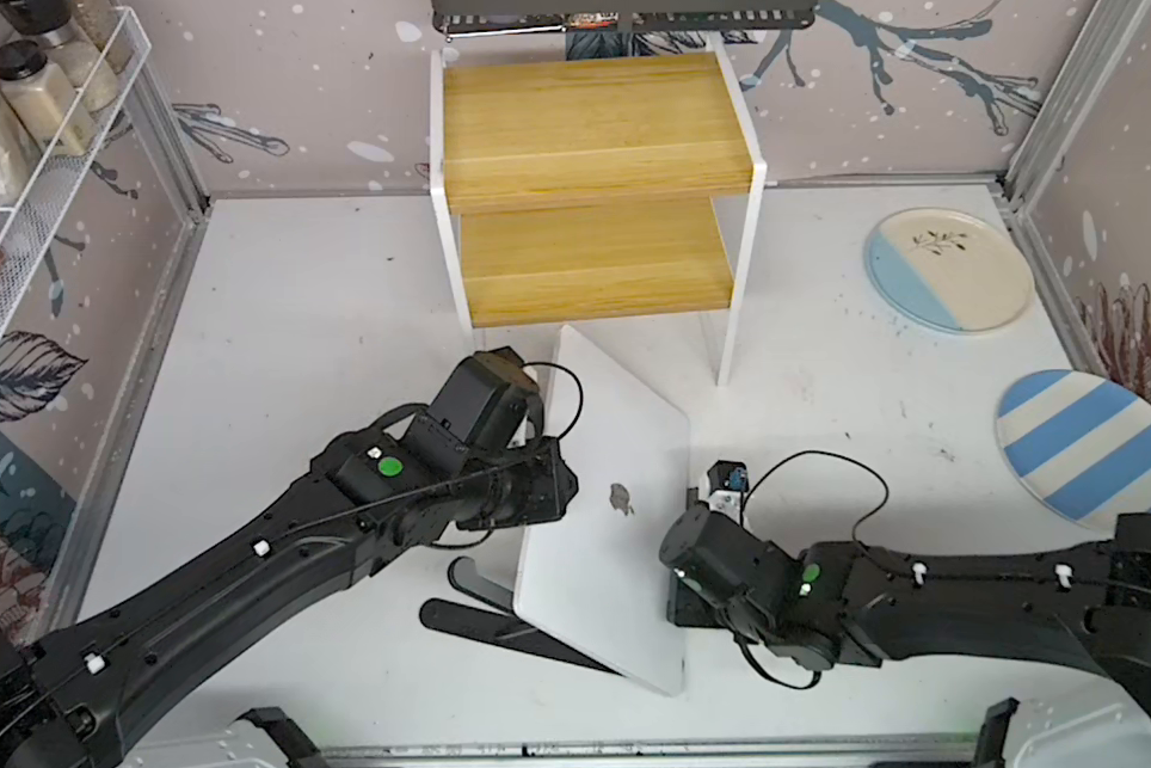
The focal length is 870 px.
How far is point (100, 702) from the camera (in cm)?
41.7
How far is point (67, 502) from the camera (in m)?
0.97
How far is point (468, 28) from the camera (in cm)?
90.1
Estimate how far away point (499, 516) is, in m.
0.68
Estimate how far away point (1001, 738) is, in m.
0.65
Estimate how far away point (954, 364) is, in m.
1.06
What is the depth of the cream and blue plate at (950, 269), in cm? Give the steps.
Physical size: about 22.5 cm
Edge pixels: (868, 269), (1031, 269)
Size in pixels = 1031 - 868 = 163 px
Distance from the camera = focal length * physical size / size in pixels = 870 * 22.5 / 163 = 120.1 cm
